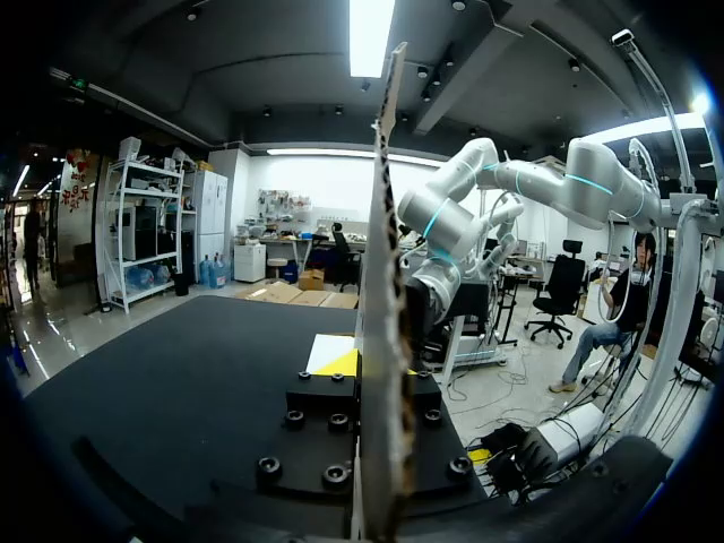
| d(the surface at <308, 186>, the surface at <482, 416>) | 4.9 meters. |
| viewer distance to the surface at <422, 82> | 2.8 meters. |
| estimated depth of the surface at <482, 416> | 1.1 meters. |
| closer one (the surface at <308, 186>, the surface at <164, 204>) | The surface at <164, 204>. |
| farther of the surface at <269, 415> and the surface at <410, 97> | The surface at <410, 97>. |
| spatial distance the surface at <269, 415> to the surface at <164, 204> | 4.0 meters. |
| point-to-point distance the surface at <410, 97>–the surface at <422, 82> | 0.6 meters. |
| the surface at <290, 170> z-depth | 4.7 meters. |
